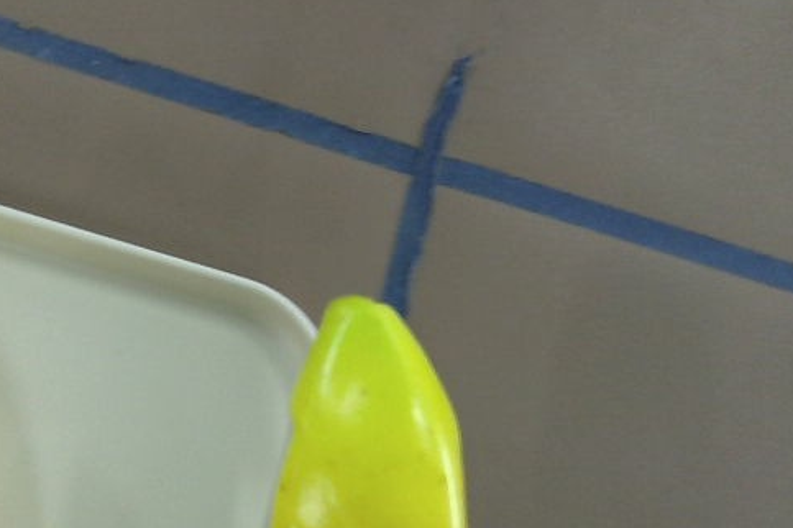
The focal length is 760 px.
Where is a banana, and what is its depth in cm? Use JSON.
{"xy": [368, 515], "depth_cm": 13.6}
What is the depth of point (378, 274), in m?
0.24
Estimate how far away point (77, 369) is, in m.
0.23
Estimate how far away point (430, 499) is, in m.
0.14
